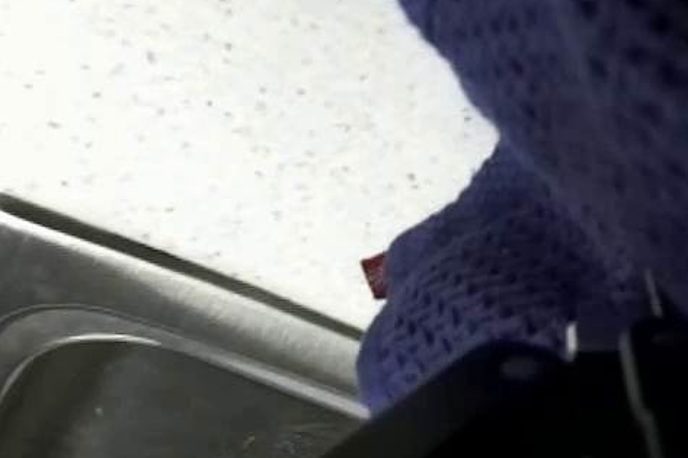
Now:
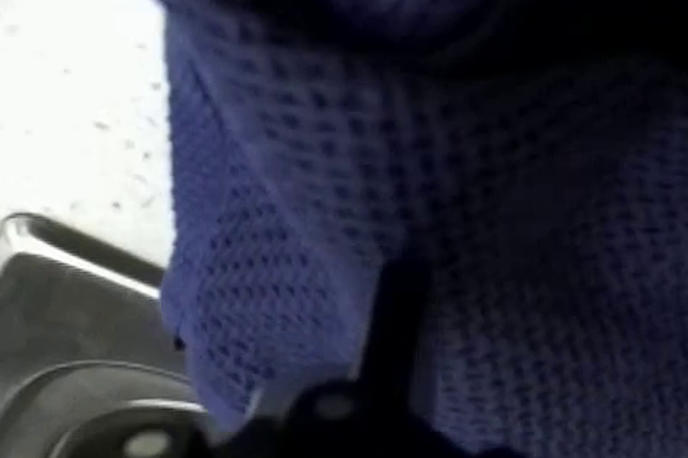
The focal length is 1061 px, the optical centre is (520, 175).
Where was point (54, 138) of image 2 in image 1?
[18, 136]
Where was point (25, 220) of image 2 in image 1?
out of view
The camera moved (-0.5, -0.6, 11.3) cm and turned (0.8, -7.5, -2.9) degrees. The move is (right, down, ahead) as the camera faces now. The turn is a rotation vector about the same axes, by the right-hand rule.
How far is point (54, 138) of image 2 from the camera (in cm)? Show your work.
In image 1: (18, 136)
Lens distortion: small
Corrected for the turn = (18, 136) rotated by (-0.8, 7.5, 2.9) degrees = (181, 132)
Disparity in x = 181 - 54 = 127 px
Pixels from centre = 181 - 520 = -339 px
Depth = (focal length × move right - pixels from centre × move ahead) / disparity = (1061 × (-0.5) - (-339) × 11.3) / 127 = (-530.5 - (-3830.7)) / 127 = 3300.2 / 127 = 26.0 cm
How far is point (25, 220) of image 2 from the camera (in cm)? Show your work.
In image 1: out of view, so can't triangulate
Depth by eye ≈ 27.4 cm
